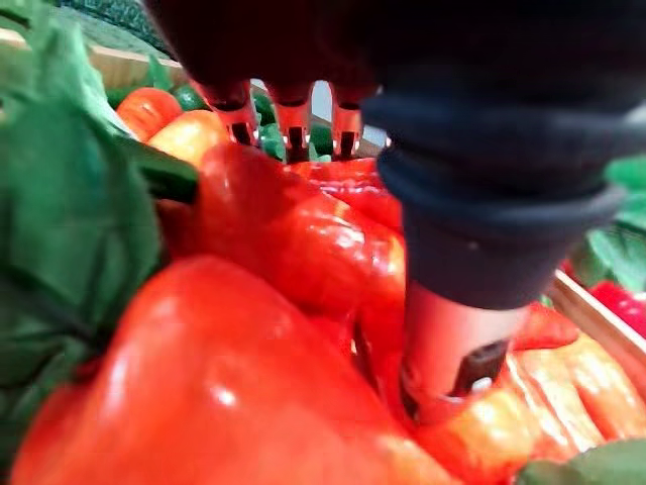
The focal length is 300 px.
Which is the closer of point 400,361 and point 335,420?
point 335,420

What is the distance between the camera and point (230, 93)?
0.361 feet

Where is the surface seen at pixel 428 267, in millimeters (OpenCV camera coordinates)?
(20, 3, 64)

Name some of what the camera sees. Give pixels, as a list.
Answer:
- glossy red pepper (304, 232)

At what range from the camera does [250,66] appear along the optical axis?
0.08 metres

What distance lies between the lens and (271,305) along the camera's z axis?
7.4 cm

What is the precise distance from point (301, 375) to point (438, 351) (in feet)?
0.11

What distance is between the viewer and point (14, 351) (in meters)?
0.07

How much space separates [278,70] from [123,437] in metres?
0.09

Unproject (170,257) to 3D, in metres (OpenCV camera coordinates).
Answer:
(-0.048, 0.002, 0.091)

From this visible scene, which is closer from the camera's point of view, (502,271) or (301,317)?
(502,271)

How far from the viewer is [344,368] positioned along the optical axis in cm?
7.4

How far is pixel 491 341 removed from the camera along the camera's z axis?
0.07m

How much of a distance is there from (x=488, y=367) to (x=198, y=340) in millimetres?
67

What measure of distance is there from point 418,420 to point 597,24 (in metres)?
0.09

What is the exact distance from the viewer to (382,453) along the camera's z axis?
0.196 feet

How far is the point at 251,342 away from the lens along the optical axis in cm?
6.4

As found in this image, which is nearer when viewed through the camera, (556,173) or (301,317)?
(556,173)
